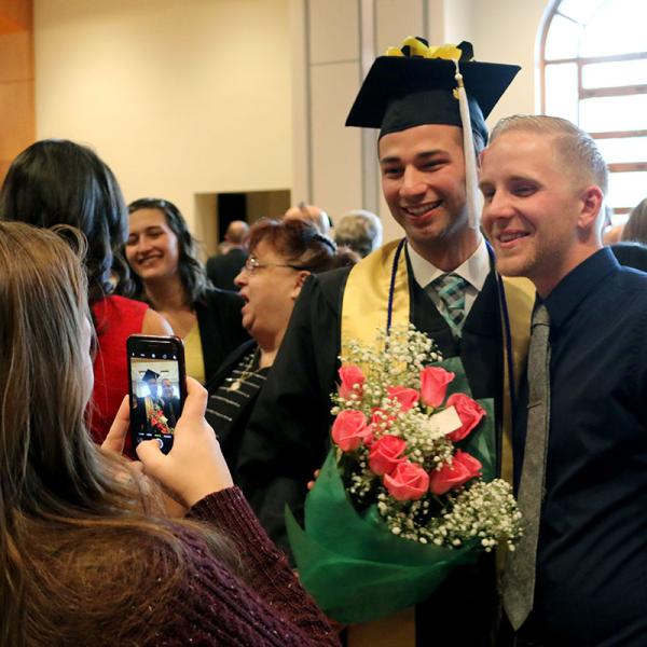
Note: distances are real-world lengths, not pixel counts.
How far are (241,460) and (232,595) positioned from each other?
1.12 meters

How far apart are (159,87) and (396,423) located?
35.7 feet

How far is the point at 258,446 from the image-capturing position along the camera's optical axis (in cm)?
211

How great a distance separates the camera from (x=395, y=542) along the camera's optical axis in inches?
64.7

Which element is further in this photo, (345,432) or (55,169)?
(55,169)

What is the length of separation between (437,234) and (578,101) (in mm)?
8799

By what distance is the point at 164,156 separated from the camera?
11844 millimetres

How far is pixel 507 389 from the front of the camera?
1.93m

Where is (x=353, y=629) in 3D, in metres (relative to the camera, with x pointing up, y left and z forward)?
(-0.63, -0.06, 1.93)

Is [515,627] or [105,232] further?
[105,232]

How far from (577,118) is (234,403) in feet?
27.7

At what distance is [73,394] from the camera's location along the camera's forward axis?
106cm

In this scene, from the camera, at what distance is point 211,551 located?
3.58ft

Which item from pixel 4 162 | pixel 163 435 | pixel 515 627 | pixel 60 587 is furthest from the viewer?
pixel 4 162

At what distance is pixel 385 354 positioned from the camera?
5.89ft

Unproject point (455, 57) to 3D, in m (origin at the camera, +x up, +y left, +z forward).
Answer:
(0.63, -0.31, 2.19)

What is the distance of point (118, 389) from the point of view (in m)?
1.98

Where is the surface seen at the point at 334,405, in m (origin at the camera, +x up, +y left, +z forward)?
(-0.19, -0.03, 2.10)

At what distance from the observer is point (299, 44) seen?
26.4ft

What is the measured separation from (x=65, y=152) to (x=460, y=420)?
1.08 meters

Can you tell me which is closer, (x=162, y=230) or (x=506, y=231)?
(x=506, y=231)

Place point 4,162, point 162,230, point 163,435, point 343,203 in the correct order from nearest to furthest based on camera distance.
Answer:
point 163,435
point 162,230
point 343,203
point 4,162

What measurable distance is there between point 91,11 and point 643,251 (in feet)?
36.0
